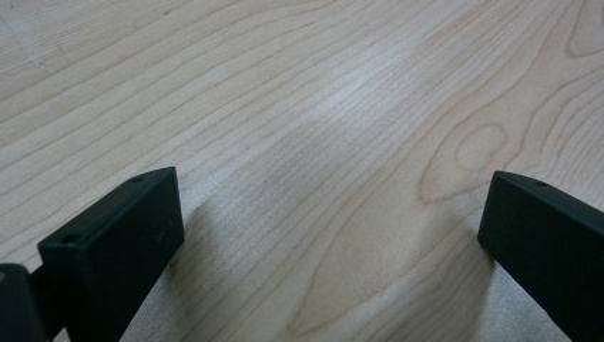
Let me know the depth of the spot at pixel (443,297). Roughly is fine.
9 centimeters.

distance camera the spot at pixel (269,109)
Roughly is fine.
Maybe 12 centimeters.

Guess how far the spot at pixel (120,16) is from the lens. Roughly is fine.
About 14 centimeters from the camera.

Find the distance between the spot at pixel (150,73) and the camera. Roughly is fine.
Approximately 12 centimeters.

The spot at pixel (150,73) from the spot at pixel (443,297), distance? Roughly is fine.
~13 centimeters

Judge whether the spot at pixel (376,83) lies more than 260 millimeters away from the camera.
no

